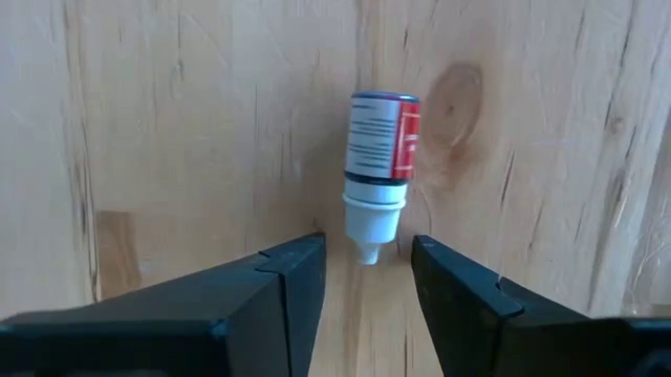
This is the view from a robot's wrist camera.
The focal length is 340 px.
how far the red-labelled bottle at (380, 167) from gripper fingers
Reply in plain English. -> About 1.4 inches from the red-labelled bottle at (380, 167).
